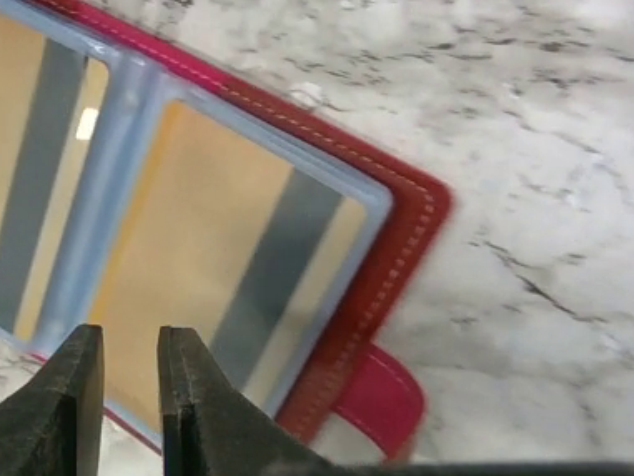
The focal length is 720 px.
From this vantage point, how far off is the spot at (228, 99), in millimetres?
Depth: 167 millimetres.
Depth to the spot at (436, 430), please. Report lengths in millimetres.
It's roughly 180 millimetres from the lens.
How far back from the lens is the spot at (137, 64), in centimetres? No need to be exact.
Close to 17 centimetres.
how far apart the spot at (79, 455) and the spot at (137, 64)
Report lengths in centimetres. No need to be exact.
10 centimetres
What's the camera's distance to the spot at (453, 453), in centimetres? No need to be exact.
I'd say 18 centimetres.
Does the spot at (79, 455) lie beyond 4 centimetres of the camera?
Yes
